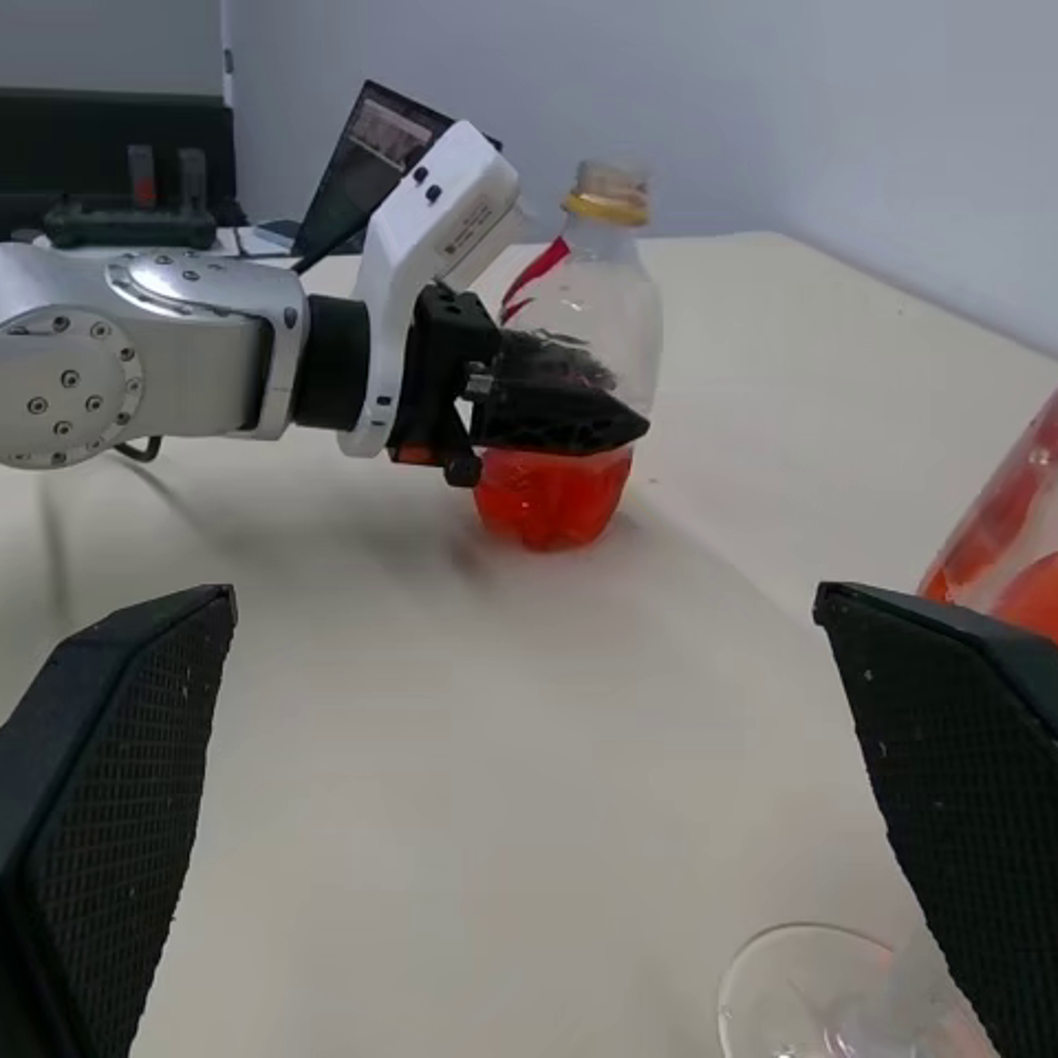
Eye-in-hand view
i wonder if the little red-orange drink at (549, 488) is wider than 14 cm
Answer yes or no.
no

